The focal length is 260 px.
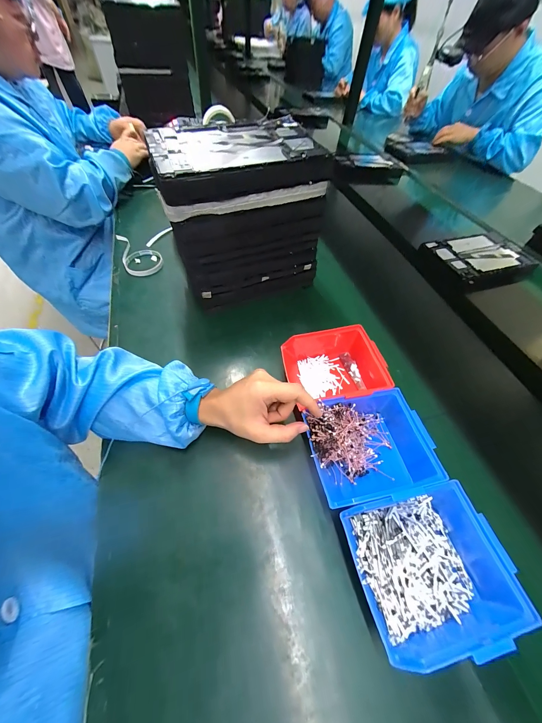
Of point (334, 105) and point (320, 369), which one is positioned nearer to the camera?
point (320, 369)

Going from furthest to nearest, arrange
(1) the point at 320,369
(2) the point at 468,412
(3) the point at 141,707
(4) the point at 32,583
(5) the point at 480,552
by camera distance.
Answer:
(2) the point at 468,412
(1) the point at 320,369
(5) the point at 480,552
(4) the point at 32,583
(3) the point at 141,707

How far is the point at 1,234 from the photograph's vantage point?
2.354 ft

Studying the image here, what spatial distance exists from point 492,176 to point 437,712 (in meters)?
1.496

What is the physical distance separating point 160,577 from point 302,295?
20.23 inches

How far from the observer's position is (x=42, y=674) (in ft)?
0.800

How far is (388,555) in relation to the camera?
27.8cm

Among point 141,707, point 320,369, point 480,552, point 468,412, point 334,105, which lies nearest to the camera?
point 141,707

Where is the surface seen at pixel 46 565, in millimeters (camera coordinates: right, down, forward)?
(-245, 222, 277)

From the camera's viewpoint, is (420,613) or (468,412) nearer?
(420,613)

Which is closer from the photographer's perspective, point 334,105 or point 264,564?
point 264,564

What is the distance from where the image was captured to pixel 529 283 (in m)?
0.710

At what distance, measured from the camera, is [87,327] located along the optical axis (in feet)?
3.140

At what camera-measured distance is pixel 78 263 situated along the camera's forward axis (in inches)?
30.72

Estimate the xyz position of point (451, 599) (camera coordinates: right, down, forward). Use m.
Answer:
(0.184, 0.243, 0.265)

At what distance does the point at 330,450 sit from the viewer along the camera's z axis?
327mm

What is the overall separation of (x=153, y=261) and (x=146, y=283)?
0.297 feet

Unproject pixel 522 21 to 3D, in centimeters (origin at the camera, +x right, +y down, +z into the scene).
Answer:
(77.2, -104.7, 81.2)

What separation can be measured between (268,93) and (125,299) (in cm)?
216.0

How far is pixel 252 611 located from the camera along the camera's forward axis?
0.275m

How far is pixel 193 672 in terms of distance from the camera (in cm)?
24.9

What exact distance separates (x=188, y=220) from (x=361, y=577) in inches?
18.74

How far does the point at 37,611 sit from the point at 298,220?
1.950ft
